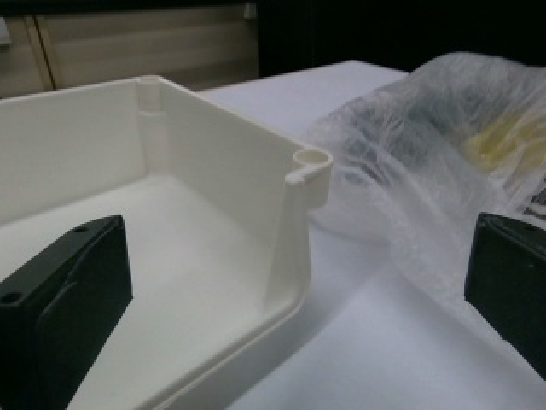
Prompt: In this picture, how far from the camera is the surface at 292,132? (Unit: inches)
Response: 16.3

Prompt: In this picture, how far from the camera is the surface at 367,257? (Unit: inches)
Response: 9.5

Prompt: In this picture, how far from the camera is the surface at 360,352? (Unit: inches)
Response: 7.2

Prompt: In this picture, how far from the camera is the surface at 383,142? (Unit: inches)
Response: 9.9

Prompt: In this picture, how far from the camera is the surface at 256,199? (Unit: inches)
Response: 9.1

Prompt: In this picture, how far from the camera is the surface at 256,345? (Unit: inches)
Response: 7.2

